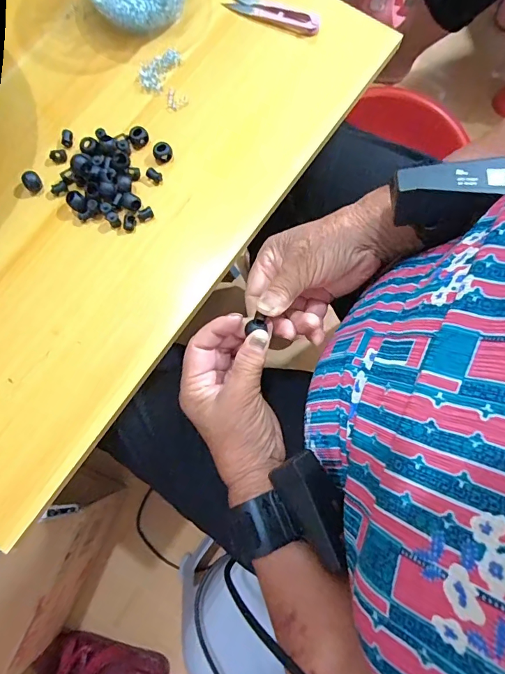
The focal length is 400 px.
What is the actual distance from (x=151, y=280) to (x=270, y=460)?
191 mm

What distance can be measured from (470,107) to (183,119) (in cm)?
97.4

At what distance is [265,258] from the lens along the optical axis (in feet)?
1.094

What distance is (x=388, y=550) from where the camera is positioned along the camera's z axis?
0.552 ft

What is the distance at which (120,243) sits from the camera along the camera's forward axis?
368mm

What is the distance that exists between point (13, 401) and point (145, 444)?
0.116m

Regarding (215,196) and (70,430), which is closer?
(70,430)

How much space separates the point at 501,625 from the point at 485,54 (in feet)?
4.194

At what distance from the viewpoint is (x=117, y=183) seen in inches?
14.26

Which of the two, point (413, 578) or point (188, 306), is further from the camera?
point (188, 306)

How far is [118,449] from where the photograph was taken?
1.160 feet

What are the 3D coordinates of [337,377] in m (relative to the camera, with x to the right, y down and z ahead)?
(0.059, 0.028, 0.280)

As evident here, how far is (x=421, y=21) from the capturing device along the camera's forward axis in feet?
3.264

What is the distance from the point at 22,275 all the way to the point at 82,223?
0.071 m

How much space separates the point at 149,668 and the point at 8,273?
76.4 centimetres

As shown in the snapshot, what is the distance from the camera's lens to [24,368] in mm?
346

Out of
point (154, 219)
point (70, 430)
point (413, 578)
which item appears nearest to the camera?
point (413, 578)

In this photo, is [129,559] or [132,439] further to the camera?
[129,559]

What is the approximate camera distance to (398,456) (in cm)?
18.3

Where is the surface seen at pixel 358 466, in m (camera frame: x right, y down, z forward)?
(0.058, 0.071, 0.221)

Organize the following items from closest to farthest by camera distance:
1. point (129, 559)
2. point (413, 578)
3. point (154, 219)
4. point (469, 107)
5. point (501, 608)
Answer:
point (501, 608), point (413, 578), point (154, 219), point (129, 559), point (469, 107)

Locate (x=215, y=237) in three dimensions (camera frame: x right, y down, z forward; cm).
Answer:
(-3.5, -9.4, 37.9)

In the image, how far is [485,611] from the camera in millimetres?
131
